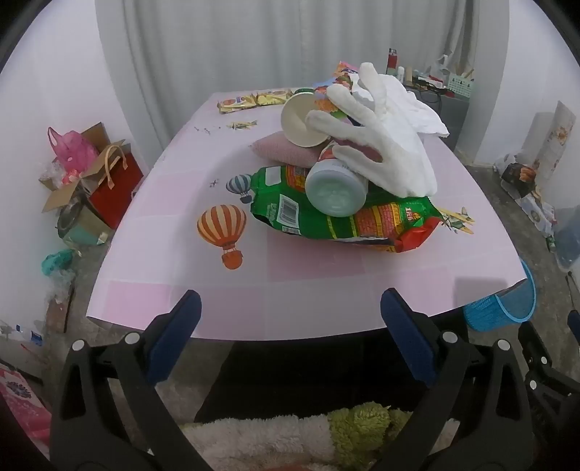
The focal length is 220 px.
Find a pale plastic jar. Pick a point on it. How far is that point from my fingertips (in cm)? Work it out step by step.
Where the fingertips would meet: pixel (290, 289), depth ~ 13.1 cm
Pale plastic jar: pixel (335, 190), depth ~ 22.2 cm
Forward = object depth - fingertip depth = 22.2 - 13.1 = 9.1 cm
Right of the fingertips ~ 4.5 cm
Down from the fingertips ~ -7.6 cm
Straight-line distance = sqrt(forward**2 + right**2 + down**2) = sqrt(9.1**2 + 4.5**2 + (-7.6)**2) = 12.7 cm
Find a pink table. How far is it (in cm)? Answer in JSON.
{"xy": [297, 290], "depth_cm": 20.7}
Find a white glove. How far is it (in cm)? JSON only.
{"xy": [392, 144], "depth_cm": 19.5}
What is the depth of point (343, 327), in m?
0.181
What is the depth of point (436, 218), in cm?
18.9
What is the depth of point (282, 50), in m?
0.851
